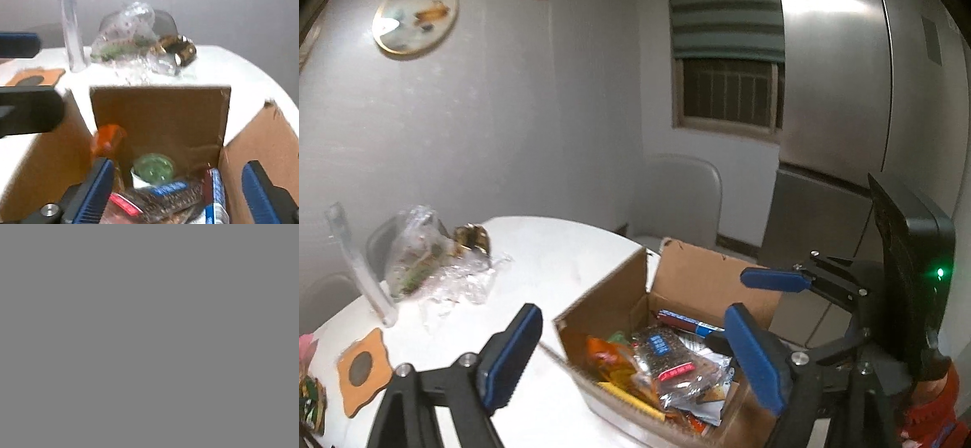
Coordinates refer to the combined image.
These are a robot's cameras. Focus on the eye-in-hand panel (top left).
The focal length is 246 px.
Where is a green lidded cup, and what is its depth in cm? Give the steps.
Location: (154, 166)
Edges: (132, 169), (174, 169)
Size in the image = 174 - 132 = 42 px
Real size ≈ 4.7 cm
Distance = focal length * real size / size in the image = 246 * 4.7 / 42 = 27.5 cm
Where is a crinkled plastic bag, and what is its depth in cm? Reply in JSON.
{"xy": [130, 37], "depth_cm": 63.8}
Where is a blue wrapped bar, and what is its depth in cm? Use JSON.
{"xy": [217, 222], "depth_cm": 16.8}
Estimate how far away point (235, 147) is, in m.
0.23
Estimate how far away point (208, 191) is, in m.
0.21
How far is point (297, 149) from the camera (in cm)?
16.2
